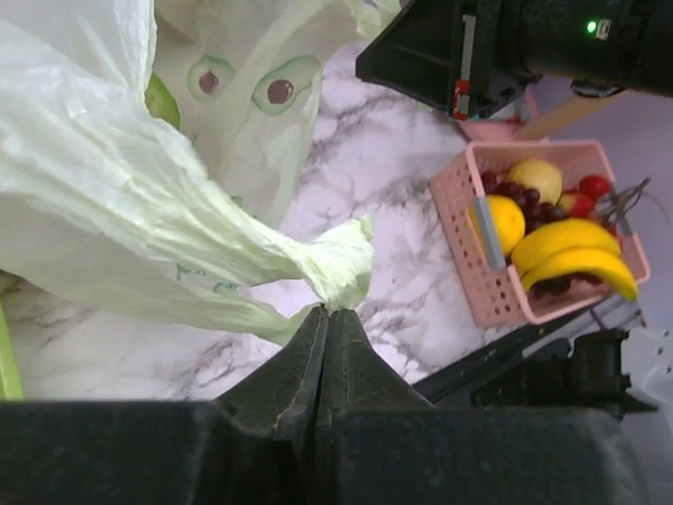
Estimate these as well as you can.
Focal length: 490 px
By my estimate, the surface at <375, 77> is 29 centimetres from the camera.
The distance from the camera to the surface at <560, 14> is 20 centimetres.
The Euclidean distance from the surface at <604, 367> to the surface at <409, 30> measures 38 centimetres.
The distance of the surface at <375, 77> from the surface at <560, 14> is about 12 centimetres.
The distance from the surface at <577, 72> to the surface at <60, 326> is 37 centimetres.
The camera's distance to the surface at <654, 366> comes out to 43 centimetres.
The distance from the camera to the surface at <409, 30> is 26 centimetres.
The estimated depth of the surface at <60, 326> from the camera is 36 centimetres.
